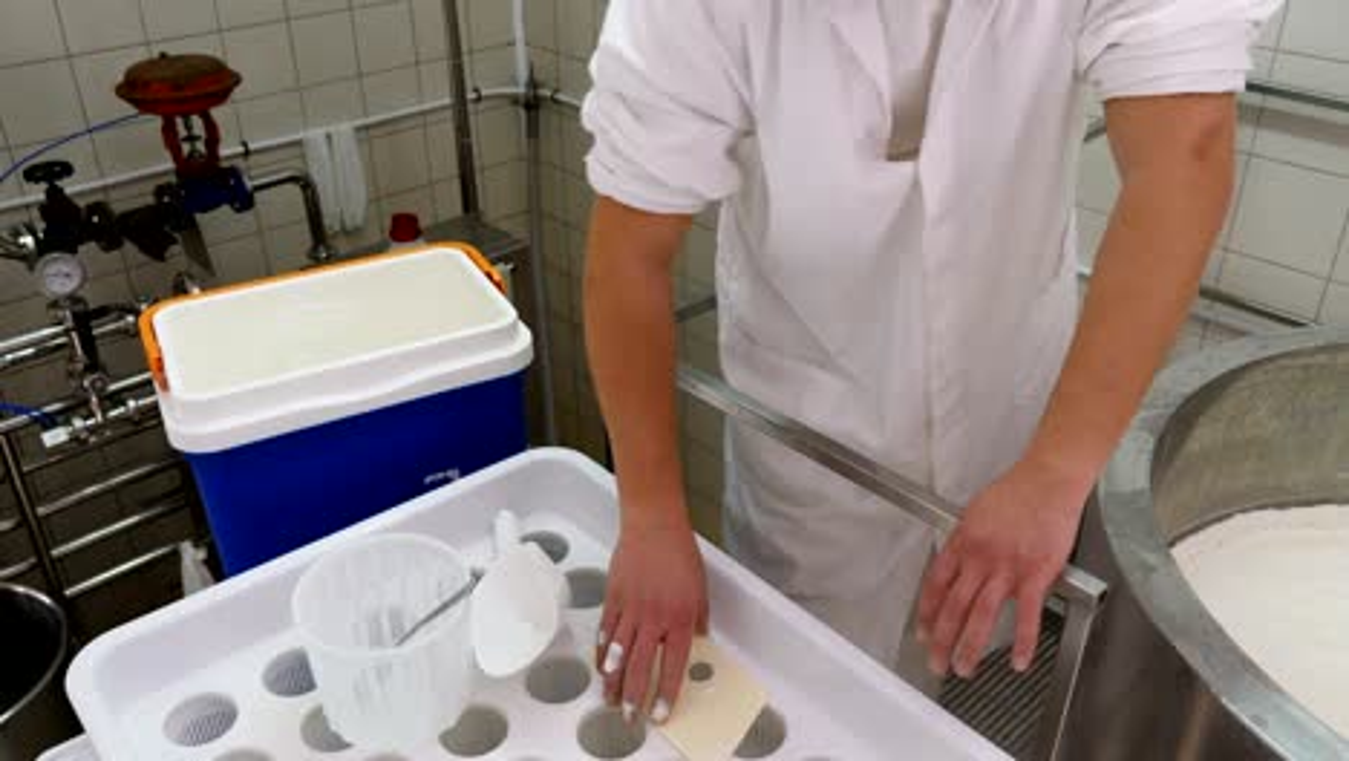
Operator: What's the physical length of the orange handle at <154, 309>? (Unit: feet) Round it.
Robot: 1 ft
Operator: Does the white plastic container at <370, 635> have a width larger than 0.2 ft?
Robot: yes
Operator: From this vantage point, how far off is the orange handle at <154, 309>? (Unit: feet) Round it.
Robot: 6 ft
